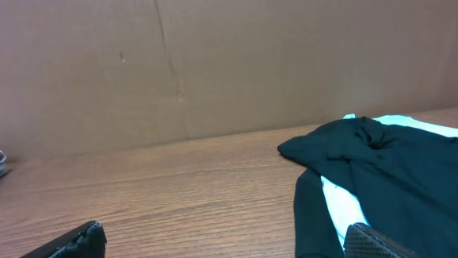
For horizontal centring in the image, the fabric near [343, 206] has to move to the left.
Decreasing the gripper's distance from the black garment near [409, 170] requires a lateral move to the right.
